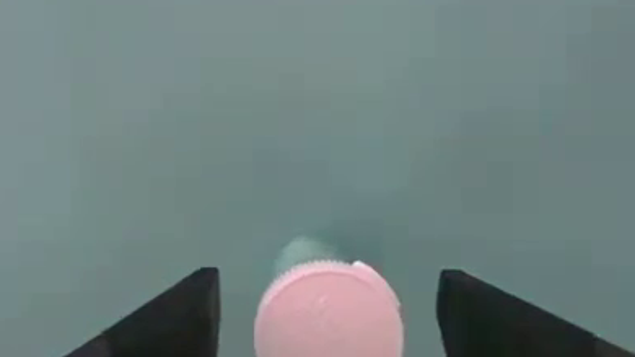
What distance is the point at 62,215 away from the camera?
0.518 feet

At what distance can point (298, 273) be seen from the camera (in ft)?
0.349

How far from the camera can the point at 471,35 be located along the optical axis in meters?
0.172

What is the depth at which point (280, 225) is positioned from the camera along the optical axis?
0.545 ft

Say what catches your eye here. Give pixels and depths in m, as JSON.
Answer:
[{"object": "white cap", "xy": [326, 333], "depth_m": 0.105}]

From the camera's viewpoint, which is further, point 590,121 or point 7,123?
point 590,121

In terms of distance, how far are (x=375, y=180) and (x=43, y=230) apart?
10.5 centimetres

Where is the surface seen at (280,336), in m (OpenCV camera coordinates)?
(-0.007, 0.032, 0.105)

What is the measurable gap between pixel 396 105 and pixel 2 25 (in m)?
0.123

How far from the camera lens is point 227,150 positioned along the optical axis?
0.163 m

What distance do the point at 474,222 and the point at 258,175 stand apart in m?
0.072

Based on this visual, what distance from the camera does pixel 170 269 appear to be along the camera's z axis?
0.532ft

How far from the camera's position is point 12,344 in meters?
0.157

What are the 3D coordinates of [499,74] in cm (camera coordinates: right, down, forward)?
(5.7, -3.3, 17.3)

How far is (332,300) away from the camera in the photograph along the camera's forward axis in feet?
0.349

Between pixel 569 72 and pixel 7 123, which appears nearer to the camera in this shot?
pixel 7 123

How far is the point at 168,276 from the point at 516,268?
11.3cm
